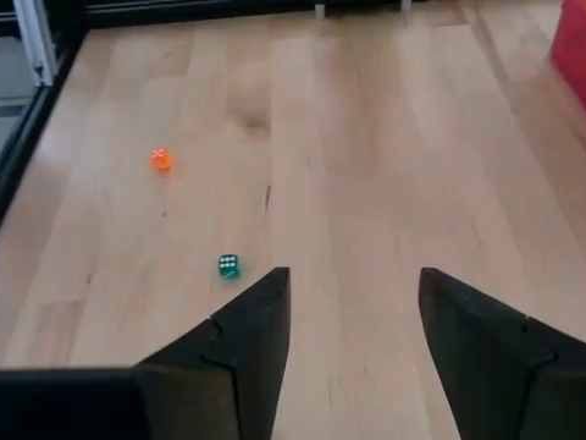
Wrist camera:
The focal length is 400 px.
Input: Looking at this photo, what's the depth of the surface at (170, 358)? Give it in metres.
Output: It's about 0.061 metres away.
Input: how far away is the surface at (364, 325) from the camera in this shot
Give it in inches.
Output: I'd estimate 10.7 inches.
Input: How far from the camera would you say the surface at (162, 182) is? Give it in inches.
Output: About 14.3 inches.
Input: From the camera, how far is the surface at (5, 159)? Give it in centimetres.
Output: Maybe 39.2 centimetres.
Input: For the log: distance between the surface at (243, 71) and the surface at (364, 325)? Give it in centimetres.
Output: About 30.9 centimetres apart.
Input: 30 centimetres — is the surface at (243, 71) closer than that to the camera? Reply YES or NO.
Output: NO
